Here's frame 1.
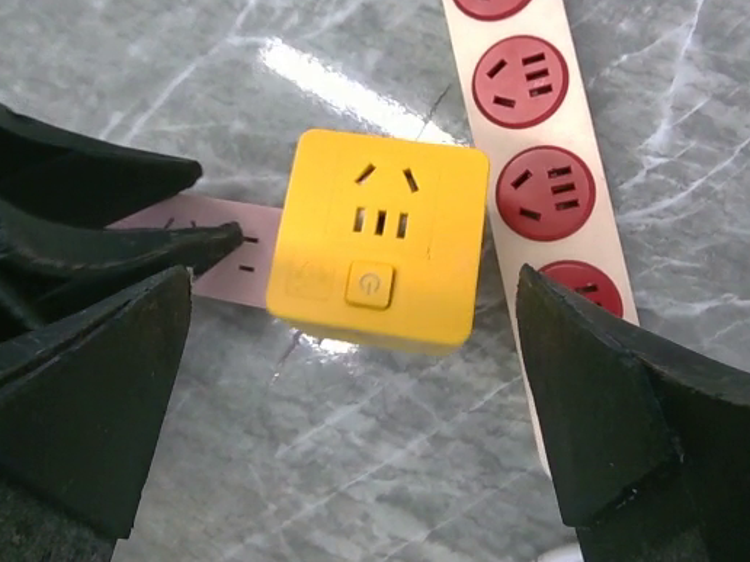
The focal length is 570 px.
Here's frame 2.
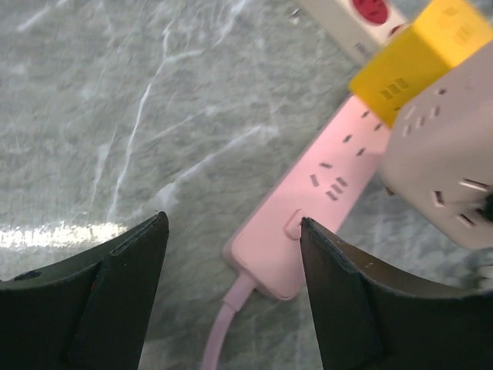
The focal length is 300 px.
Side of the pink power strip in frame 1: left.
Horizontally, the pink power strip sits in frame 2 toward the right.
